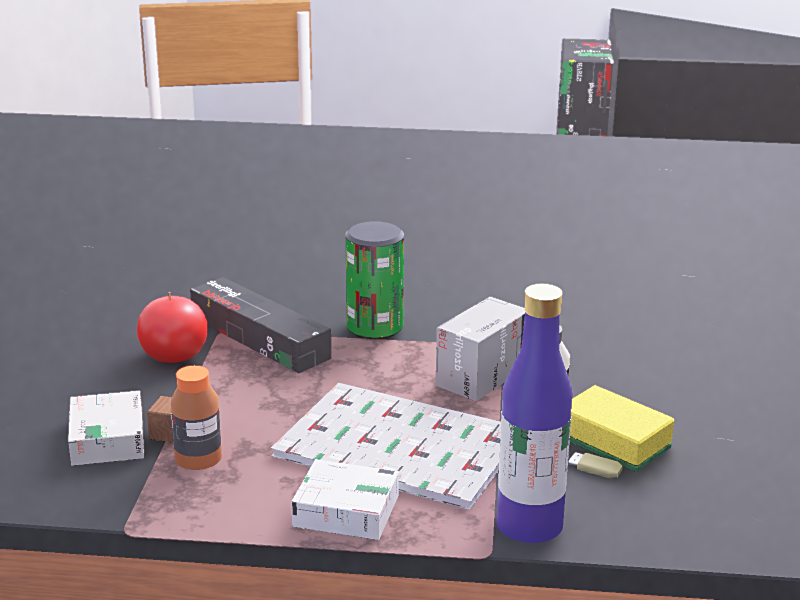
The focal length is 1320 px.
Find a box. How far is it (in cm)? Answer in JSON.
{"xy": [263, 325], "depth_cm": 145.3}
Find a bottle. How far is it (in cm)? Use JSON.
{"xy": [535, 426], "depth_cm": 111.1}
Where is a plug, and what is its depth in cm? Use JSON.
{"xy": [596, 465], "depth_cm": 126.1}
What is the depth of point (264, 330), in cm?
145.4
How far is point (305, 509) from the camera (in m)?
1.168
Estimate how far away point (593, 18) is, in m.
3.871
